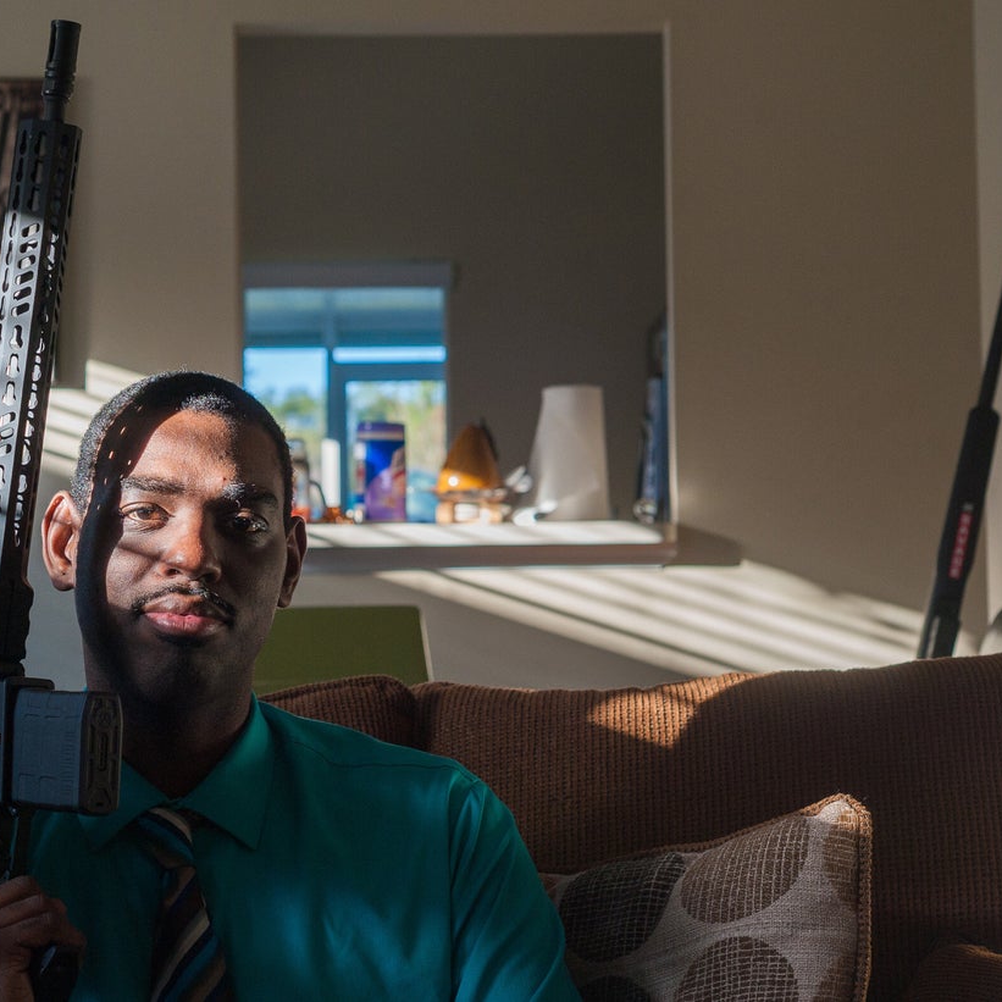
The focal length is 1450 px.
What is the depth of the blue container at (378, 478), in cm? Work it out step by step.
Endpoints: (381, 420), (380, 522)
Actual span ≈ 26.9 cm
Span in pixels = √((381 − 380)² + (522 − 420)²) = 102 px
Distance = focal length × actual span ÷ span in pixels = 1450 × 26.9 ÷ 102 = 382.4 cm
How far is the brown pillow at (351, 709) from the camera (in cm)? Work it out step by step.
Endpoints: (261, 698), (420, 745)
Actual span ≈ 16.9 cm
Span in pixels = √((420 − 261)² + (745 − 698)²) = 166 px
Distance = focal length × actual span ÷ span in pixels = 1450 × 16.9 ÷ 166 = 147.6 cm
